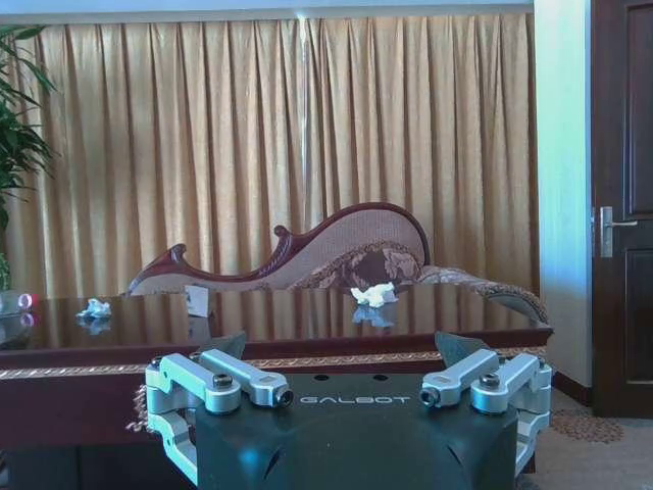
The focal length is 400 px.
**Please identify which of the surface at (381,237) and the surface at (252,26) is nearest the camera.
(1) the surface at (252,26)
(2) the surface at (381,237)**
2

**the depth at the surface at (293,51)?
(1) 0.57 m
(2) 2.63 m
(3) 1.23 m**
2

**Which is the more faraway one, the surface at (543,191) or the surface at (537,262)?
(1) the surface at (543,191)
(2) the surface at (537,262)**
2

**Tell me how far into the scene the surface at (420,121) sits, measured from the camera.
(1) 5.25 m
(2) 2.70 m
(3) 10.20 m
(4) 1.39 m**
2

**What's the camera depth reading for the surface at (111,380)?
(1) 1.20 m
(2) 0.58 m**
2

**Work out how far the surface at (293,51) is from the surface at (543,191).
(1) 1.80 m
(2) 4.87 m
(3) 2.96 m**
1

